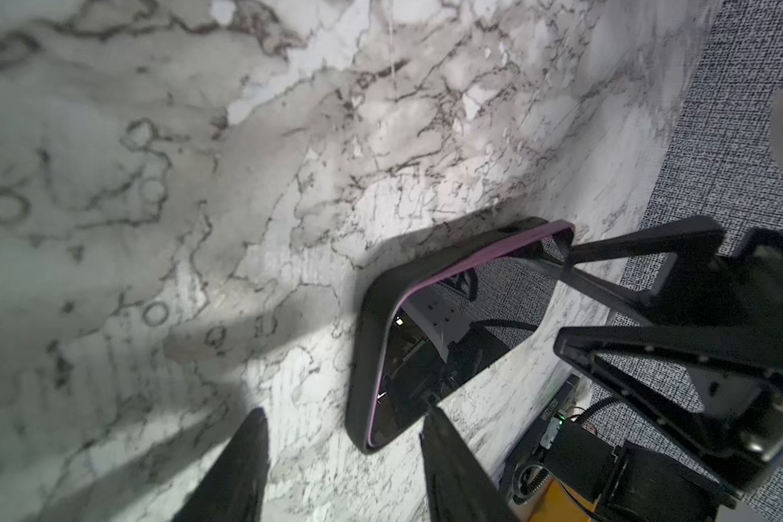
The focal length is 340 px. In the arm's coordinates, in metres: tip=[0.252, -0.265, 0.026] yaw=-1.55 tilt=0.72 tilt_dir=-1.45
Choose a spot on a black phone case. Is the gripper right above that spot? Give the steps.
Black phone case: at (364, 343)
Spot straight below the gripper: (295, 384)
Gap right in the image ≈ 0.026 m
Gap up in the image ≈ 0.003 m
Image right, in the arm's axes = (cos(yaw), sin(yaw)) = (cos(-1.55), sin(-1.55)) = (0.021, -1.000)
Image up, in the arm's axes = (-sin(yaw), cos(yaw)) = (1.000, 0.021)
Move = gap right × image right + gap up × image up = 0.026 × (0.021, -1.000) + 0.003 × (1.000, 0.021) = (0.004, -0.026) m
Target = tip + move = (0.252, -0.265) + (0.004, -0.026) = (0.256, -0.291) m
Distance to move = √(0.004² + (-0.026)²) = 0.026 m
Lined up (within 0.02 m)? 0.026 ≥ 0.02, so no
